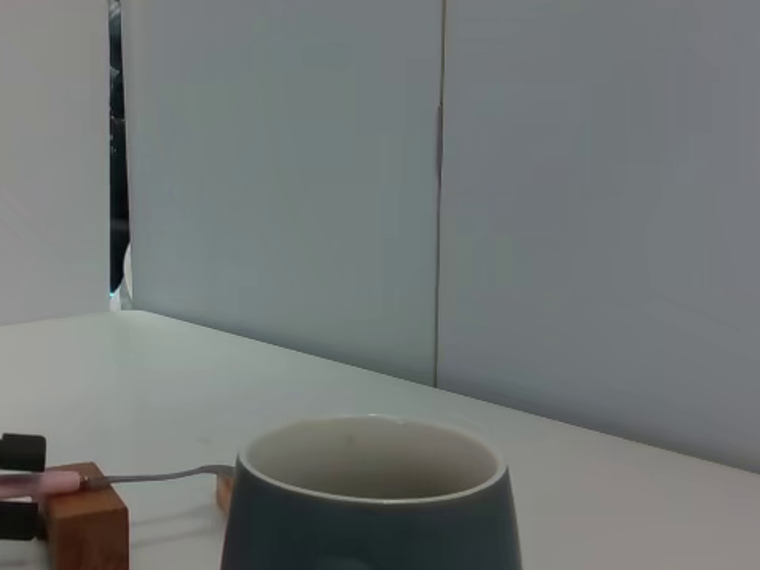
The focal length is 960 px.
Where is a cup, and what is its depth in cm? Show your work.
Position in the image: (372, 530)
Opposite edges: (227, 529), (515, 529)
Size in pixels = 515 - 227 = 288 px
True size ≈ 8.3 cm
Depth = focal length * true size / size in pixels = 960 * 8.3 / 288 = 27.7 cm
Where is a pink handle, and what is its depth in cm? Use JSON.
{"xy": [53, 483], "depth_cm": 42.0}
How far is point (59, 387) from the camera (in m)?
0.706
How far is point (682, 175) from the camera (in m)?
0.562
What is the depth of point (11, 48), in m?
0.905
